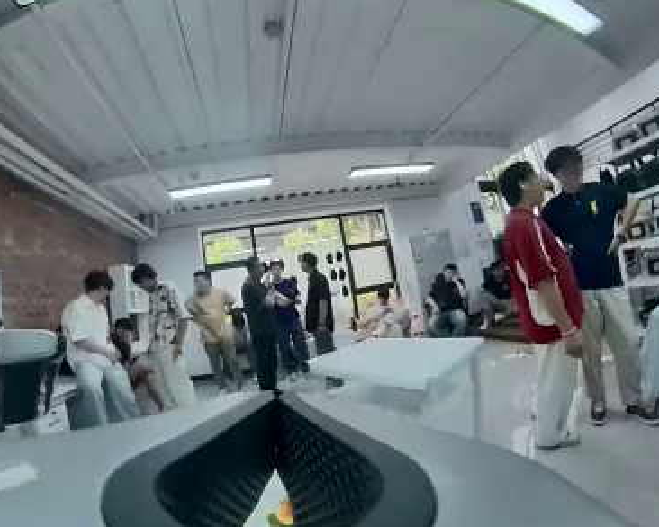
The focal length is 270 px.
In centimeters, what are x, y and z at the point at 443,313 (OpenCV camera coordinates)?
(162.6, 70.4, 379.6)

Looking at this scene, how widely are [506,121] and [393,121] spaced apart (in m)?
1.71

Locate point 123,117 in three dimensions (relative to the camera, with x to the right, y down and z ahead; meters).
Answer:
(-1.745, -1.299, 1.782)

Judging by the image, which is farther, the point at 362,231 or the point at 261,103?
the point at 362,231

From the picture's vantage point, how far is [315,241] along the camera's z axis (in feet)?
15.94

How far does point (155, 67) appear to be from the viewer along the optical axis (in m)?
1.45

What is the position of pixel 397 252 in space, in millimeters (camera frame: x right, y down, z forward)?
(1252, -198, 5080)

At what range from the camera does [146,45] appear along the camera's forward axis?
4.091 ft

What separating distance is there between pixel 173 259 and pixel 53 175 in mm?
2627

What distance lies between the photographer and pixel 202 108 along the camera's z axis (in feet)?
6.71

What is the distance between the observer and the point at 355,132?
3.05 metres

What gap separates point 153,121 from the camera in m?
1.98

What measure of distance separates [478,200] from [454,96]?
11.870ft

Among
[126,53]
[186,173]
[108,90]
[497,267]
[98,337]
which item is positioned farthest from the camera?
[497,267]

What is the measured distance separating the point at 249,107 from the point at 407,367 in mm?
2410

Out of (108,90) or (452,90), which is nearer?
(108,90)

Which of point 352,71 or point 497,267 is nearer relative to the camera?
point 352,71

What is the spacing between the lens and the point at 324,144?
293.9cm

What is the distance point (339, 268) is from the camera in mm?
4920

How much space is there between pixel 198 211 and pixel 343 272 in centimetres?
278.5

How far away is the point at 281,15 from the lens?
1.38 meters

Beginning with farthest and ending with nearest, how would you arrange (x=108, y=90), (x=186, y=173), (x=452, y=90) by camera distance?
(x=186, y=173)
(x=452, y=90)
(x=108, y=90)

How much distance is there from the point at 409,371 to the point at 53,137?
3.31 metres
